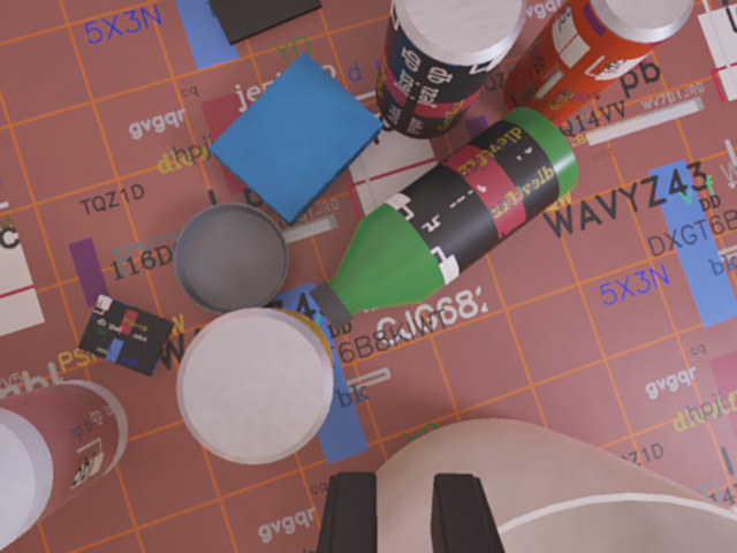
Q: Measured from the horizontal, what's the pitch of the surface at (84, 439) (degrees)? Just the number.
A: 90
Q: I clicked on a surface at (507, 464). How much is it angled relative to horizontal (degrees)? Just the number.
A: 89
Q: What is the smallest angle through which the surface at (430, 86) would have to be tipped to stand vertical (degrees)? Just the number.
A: 0
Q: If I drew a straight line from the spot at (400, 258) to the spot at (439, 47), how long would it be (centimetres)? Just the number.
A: 11.2
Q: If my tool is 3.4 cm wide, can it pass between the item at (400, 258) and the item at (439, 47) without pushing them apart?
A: No.
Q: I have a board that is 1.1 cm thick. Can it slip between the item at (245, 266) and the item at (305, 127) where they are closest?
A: No.
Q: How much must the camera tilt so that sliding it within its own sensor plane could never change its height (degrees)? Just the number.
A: 5
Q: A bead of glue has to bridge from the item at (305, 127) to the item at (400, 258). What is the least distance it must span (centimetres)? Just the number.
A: 3.5
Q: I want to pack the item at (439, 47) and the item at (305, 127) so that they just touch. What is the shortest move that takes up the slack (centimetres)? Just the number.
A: 0.8
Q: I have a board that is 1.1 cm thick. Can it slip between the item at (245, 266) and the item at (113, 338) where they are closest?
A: Yes.
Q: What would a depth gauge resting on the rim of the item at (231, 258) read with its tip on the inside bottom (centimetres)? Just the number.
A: 1.1
